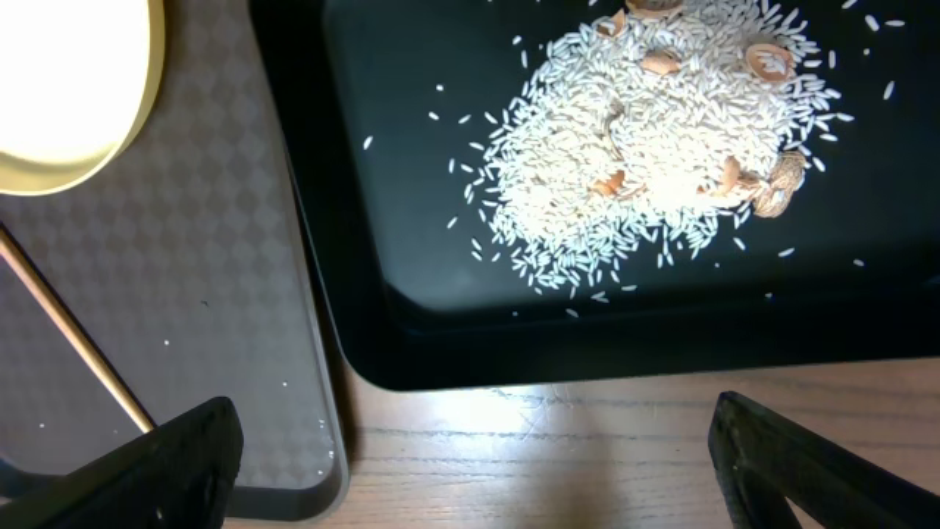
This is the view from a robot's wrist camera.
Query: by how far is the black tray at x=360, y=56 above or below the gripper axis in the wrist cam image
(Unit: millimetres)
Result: 67 mm up
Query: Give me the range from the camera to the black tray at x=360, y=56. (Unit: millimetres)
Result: roughly 212 mm
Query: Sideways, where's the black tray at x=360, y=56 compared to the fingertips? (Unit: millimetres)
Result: 48 mm left
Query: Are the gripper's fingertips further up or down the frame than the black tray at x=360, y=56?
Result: down
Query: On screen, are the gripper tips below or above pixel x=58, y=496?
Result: above
